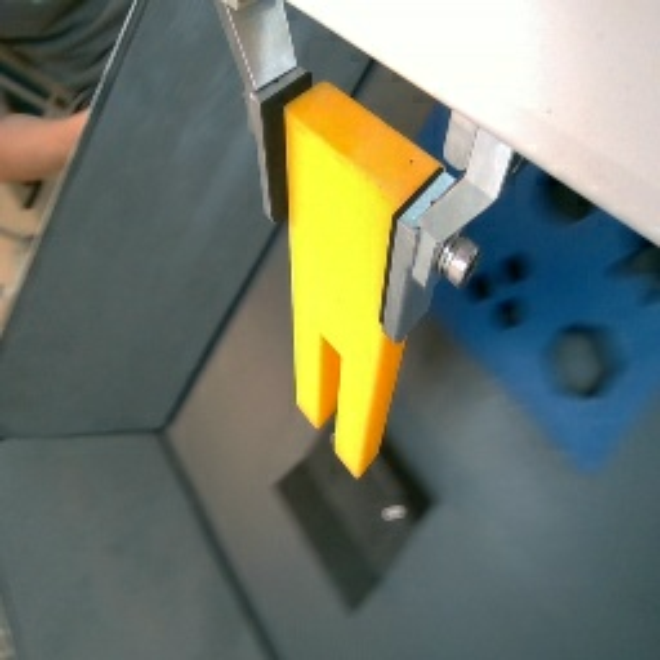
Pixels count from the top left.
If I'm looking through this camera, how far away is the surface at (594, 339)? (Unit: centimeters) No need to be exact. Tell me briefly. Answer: The estimated depth of the surface at (594, 339) from the camera is 31 cm.
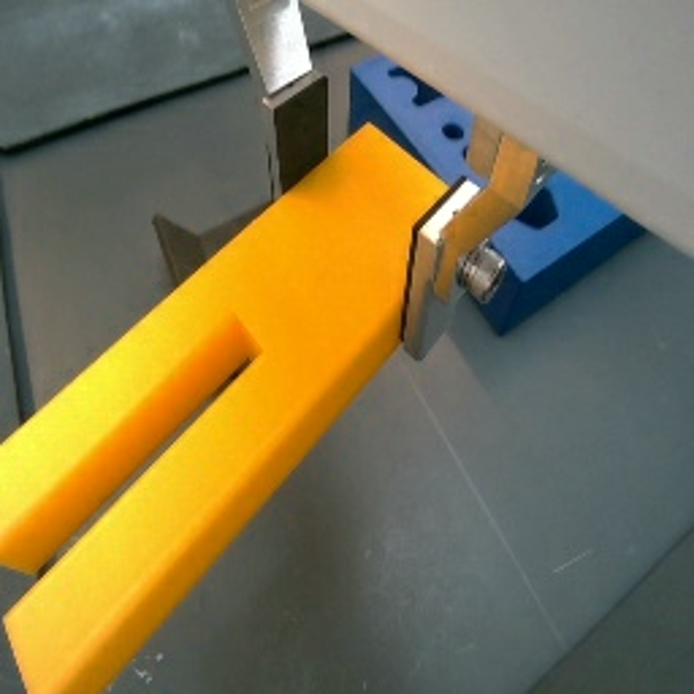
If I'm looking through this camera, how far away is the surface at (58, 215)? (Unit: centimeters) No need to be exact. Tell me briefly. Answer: The estimated depth of the surface at (58, 215) from the camera is 37 cm.
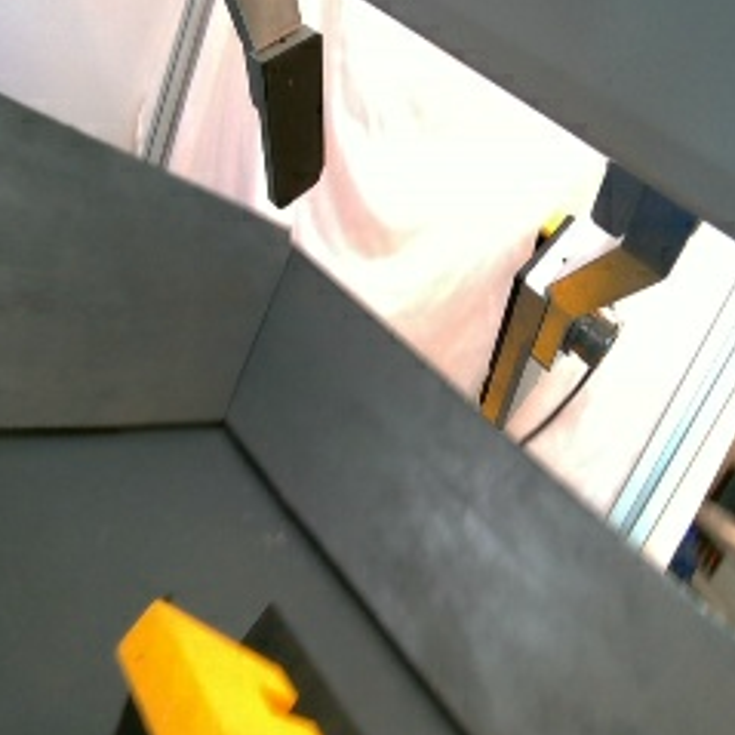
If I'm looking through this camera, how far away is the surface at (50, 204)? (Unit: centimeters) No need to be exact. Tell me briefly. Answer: The estimated depth of the surface at (50, 204) from the camera is 40 cm.
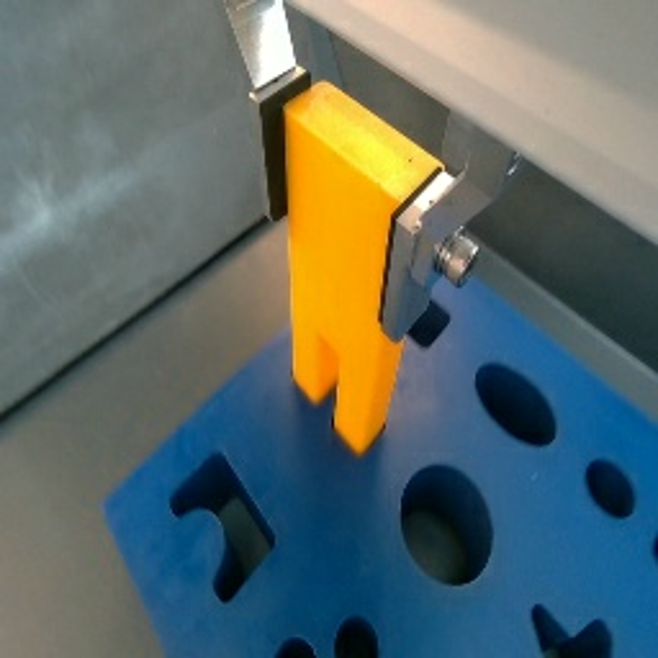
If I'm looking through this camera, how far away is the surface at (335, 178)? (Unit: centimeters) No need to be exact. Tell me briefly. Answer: The estimated depth of the surface at (335, 178) from the camera is 13 cm.
